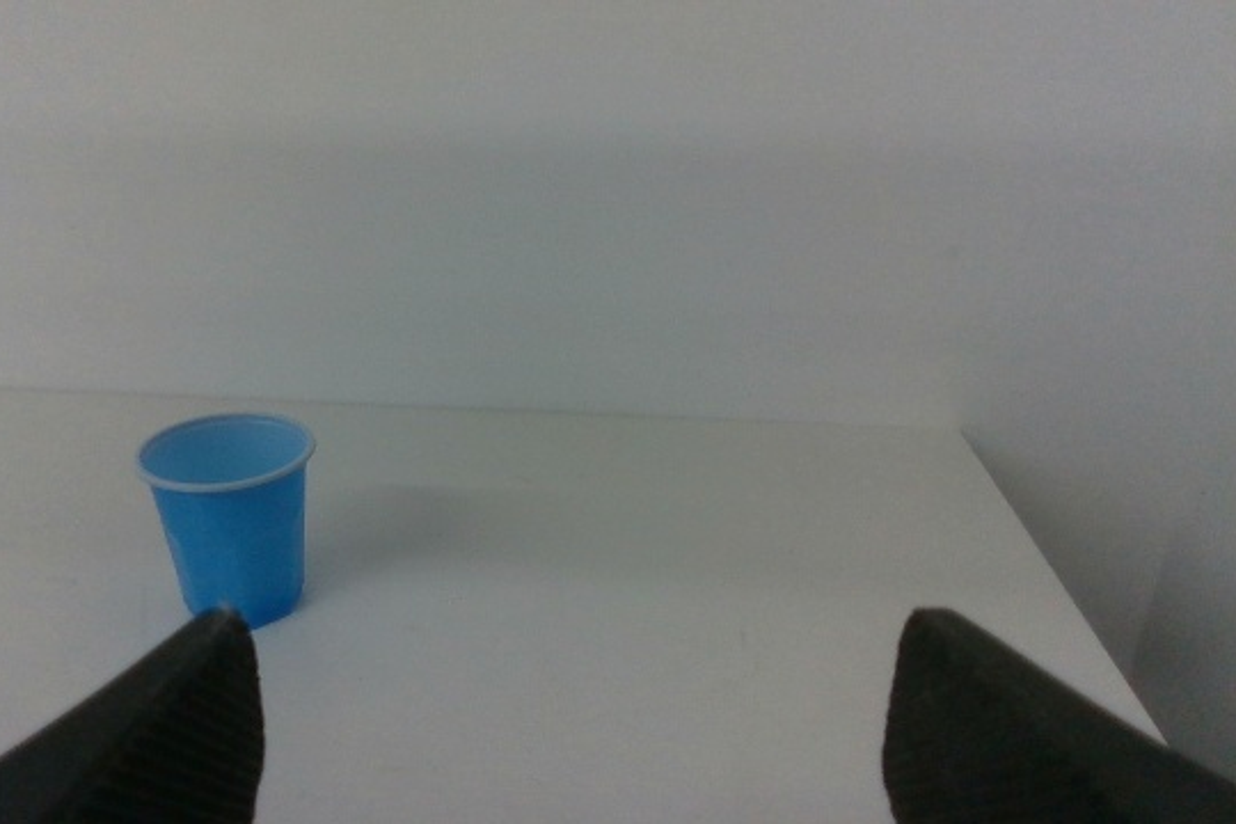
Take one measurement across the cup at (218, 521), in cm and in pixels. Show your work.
Physical size ≈ 5.9 cm
Edges: (161, 521), (305, 521)
Size in the image = 305 − 161 = 144 px
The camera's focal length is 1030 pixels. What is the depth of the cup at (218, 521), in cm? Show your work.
Depth = focal length × physical size / size in the image = 1030 × 5.9 / 144 = 42.2 cm
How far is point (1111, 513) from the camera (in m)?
0.655
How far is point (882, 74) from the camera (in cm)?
56.4
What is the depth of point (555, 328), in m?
0.640
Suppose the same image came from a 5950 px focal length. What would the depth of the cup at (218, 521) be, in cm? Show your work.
Depth = focal length × physical size / size in the image = 5950 × 5.9 / 144 = 243.8 cm
